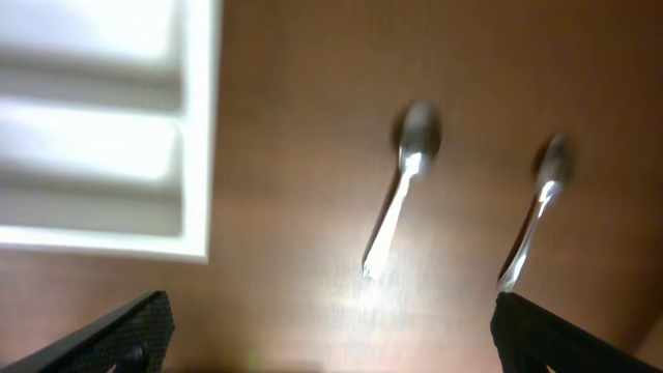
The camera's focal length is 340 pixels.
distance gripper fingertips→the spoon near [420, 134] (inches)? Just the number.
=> 10.1
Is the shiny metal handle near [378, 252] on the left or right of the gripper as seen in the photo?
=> right
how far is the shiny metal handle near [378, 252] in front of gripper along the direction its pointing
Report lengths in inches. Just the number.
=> 9.2
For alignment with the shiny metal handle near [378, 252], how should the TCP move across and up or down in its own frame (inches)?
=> right by 2.1, then down by 5.8
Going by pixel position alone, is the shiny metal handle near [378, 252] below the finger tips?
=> no
